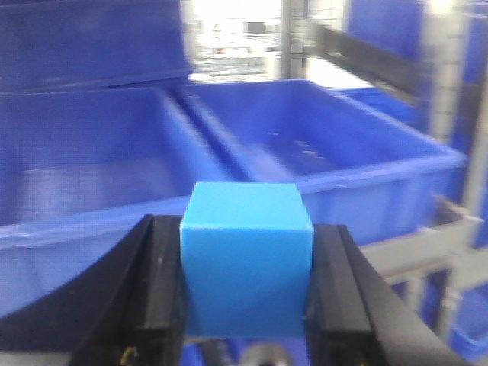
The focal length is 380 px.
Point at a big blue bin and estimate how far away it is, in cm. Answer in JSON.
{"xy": [368, 174], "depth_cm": 54.2}
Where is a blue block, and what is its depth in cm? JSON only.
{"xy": [248, 232], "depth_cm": 9.6}
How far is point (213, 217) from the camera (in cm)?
10.0
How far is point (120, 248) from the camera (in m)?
0.098
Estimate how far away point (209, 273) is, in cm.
10.0
